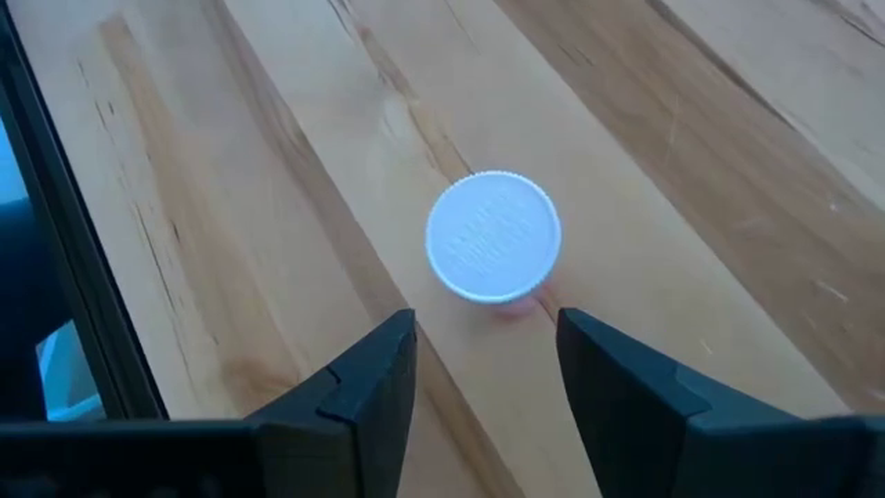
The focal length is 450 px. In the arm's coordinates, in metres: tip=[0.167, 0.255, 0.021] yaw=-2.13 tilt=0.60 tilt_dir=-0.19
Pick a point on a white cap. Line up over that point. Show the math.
White cap: at (492, 242)
Going straight down, the gripper lands at: (513, 330)
Offset right in the image ≈ 0.003 m
Offset up in the image ≈ 0.016 m
Image right, in the arm's axes = (cos(yaw), sin(yaw)) = (cos(-2.13), sin(-2.13)) = (-0.531, -0.848)
Image up, in the arm's axes = (-sin(yaw), cos(yaw)) = (0.848, -0.531)
Move = offset right · image right + offset up · image up = 0.003 · (-0.531, -0.848) + 0.016 · (0.848, -0.531) = (0.012, -0.011) m
Goal = tip + move = (0.167, 0.255) + (0.012, -0.011) = (0.179, 0.244) m
Length of the move = √(0.012² + (-0.011)²) = 0.016 m
Lined up before moving (within 0.02 m)? 0.016 < 0.02, so yes
